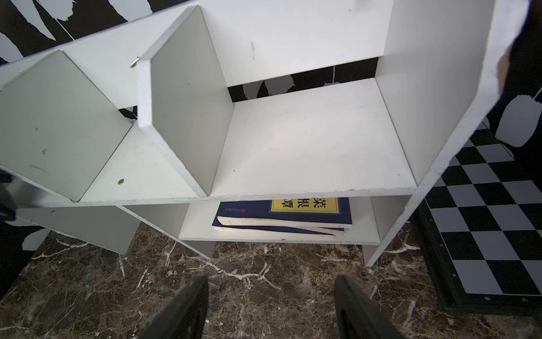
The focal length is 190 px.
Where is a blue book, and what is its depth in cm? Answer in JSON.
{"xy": [315, 212], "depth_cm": 25.6}
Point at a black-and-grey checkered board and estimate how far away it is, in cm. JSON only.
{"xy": [484, 199], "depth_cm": 31.7}
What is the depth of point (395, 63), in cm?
17.1
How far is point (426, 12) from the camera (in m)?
0.12
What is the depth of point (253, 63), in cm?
22.2
